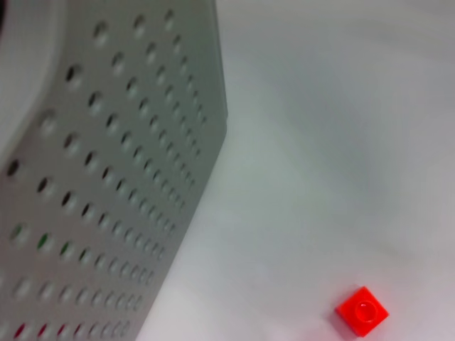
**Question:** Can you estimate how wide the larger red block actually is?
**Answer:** 17 mm

